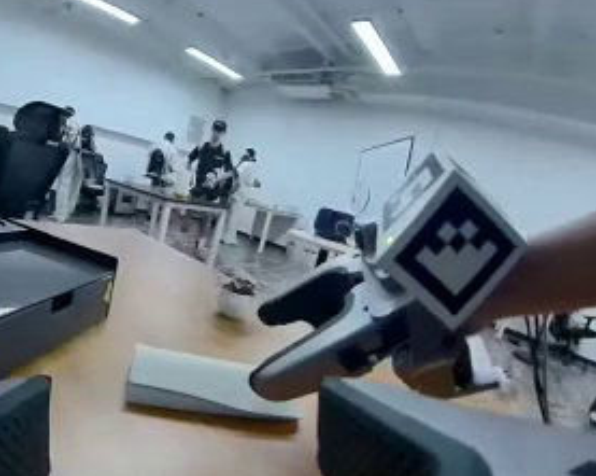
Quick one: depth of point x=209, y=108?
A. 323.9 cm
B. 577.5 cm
B.
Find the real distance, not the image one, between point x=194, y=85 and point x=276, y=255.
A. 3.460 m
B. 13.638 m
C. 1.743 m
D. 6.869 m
A.
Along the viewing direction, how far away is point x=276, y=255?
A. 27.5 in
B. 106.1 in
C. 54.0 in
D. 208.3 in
D.
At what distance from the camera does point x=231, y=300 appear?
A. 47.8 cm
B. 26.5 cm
A.
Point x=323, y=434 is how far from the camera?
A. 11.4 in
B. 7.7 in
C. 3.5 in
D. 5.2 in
C.
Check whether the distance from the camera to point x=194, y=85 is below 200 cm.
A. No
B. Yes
A.
